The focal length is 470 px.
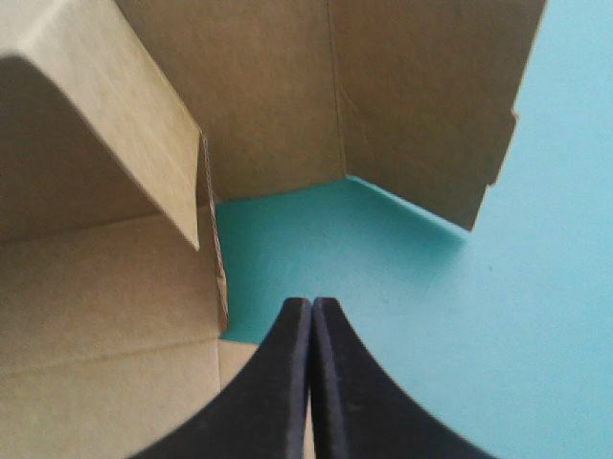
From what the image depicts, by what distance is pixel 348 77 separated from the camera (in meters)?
0.279

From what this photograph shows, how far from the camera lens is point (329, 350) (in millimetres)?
92

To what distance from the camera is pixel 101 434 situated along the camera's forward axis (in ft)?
0.966

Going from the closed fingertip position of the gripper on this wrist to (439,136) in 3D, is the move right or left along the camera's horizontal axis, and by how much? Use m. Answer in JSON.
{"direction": "right", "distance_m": 0.076}

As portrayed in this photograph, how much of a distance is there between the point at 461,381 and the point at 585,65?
0.269 meters

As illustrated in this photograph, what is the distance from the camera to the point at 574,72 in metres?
0.379

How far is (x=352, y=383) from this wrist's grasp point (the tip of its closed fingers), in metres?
0.043

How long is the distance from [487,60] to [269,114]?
13.1 centimetres

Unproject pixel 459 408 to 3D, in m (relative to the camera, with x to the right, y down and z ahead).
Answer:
(0.092, 0.121, 0.285)

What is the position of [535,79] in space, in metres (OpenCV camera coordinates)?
(0.183, -0.101, 0.379)

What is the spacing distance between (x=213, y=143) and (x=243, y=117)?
0.031 m

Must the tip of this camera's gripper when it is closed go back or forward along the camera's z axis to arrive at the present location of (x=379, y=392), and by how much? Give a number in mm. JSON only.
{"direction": "back", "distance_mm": 45}

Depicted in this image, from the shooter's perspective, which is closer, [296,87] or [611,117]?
[296,87]

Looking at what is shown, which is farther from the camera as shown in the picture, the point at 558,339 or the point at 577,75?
the point at 577,75

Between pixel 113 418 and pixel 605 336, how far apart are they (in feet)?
1.014

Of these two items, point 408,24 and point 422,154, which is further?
point 422,154

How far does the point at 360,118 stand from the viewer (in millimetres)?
304

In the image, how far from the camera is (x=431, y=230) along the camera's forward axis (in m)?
0.335

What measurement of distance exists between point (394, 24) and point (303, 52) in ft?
0.172

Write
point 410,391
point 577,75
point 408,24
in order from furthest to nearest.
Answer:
1. point 577,75
2. point 410,391
3. point 408,24

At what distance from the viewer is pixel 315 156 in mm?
338

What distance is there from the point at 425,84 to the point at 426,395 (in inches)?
7.26

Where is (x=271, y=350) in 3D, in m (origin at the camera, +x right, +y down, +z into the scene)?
(-0.007, 0.028, 0.091)

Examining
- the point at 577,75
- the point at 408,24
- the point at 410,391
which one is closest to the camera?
the point at 408,24

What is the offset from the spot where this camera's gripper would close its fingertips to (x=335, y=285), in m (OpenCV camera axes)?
(0.019, 0.022, 0.203)

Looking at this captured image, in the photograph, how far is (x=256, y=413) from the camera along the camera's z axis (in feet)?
0.230

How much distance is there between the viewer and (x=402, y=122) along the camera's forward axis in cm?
28.4
